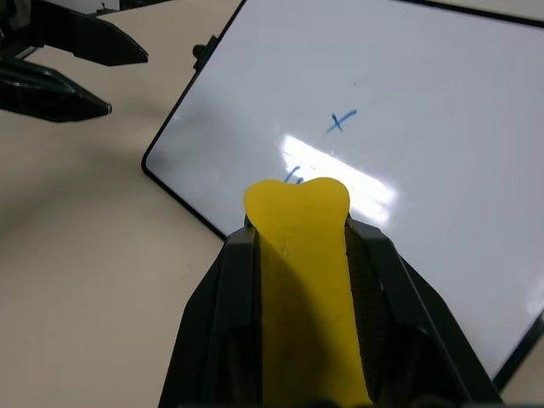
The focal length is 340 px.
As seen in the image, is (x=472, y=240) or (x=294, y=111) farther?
(x=294, y=111)

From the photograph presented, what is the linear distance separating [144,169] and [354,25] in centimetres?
19.2

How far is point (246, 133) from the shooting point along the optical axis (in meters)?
0.242

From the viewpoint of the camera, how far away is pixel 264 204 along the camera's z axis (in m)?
0.098

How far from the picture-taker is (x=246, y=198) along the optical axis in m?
0.100

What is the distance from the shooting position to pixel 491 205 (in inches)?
6.59

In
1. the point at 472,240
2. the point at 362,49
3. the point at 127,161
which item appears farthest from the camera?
the point at 127,161

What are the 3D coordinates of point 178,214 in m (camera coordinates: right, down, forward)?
(-0.066, 0.008, 0.249)

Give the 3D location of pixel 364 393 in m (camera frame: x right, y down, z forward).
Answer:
(0.023, 0.044, 0.078)

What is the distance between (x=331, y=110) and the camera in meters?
0.218

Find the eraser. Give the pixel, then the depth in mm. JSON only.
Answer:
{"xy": [302, 255], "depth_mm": 90}

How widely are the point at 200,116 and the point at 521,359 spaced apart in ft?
0.810

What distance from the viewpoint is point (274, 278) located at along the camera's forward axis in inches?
3.49

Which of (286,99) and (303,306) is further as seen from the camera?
(286,99)

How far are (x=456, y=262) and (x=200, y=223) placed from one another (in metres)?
0.162

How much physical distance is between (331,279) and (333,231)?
13 millimetres

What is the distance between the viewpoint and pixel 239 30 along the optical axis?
271 mm

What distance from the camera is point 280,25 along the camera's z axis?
253mm
